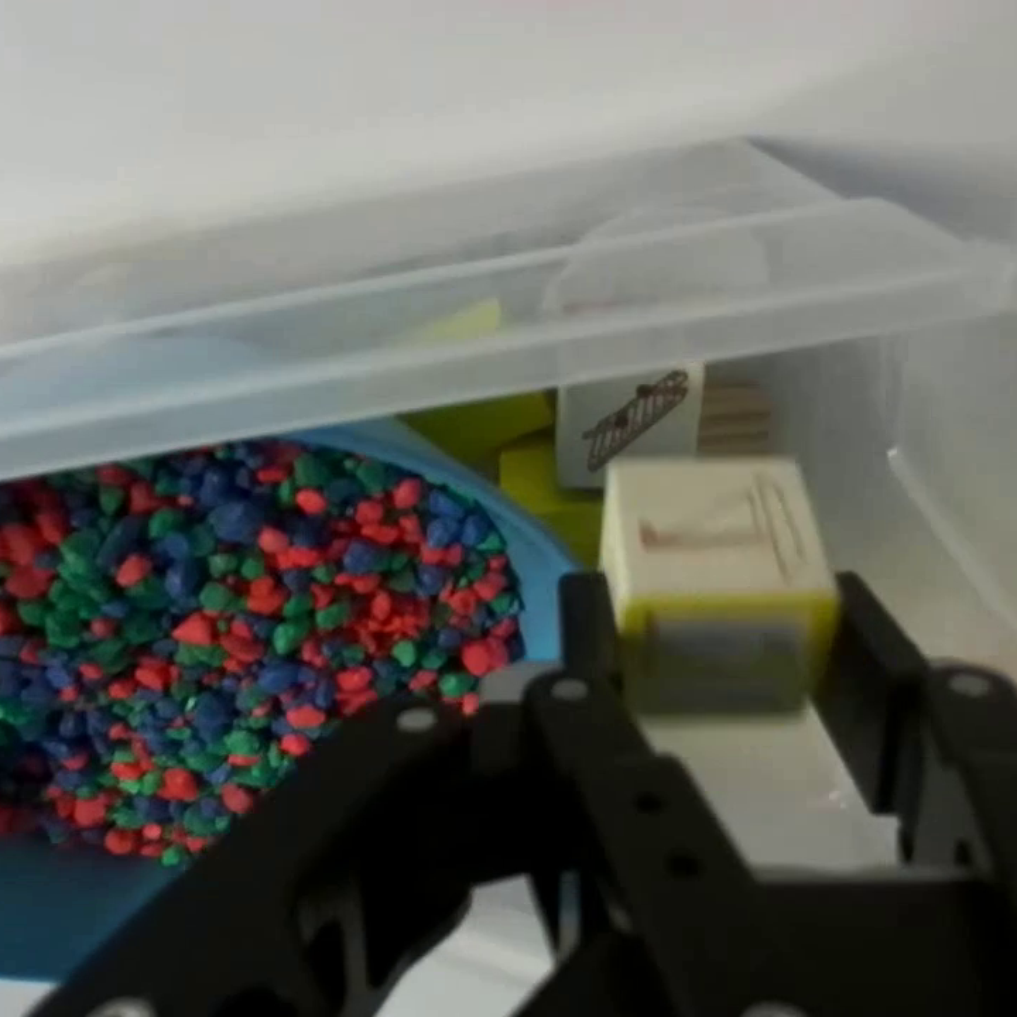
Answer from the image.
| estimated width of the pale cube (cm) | 3.3 |
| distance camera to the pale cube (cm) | 16.0 |
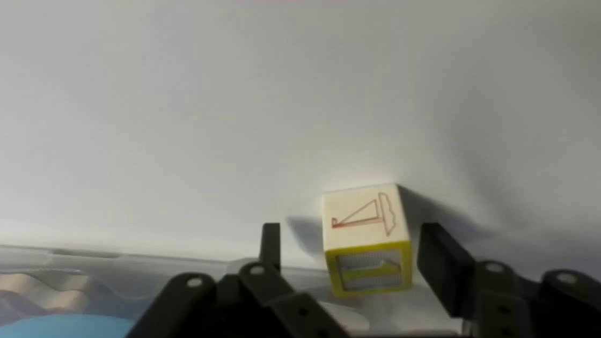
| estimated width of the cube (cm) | 3.1 |
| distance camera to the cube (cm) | 14.1 |
